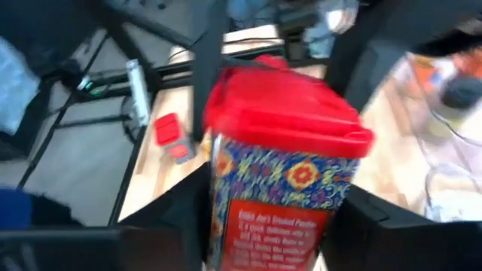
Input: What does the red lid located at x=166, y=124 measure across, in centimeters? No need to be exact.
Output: It's about 5 centimeters across.
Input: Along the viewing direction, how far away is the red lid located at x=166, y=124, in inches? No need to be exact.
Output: Roughly 18 inches from the viewpoint.
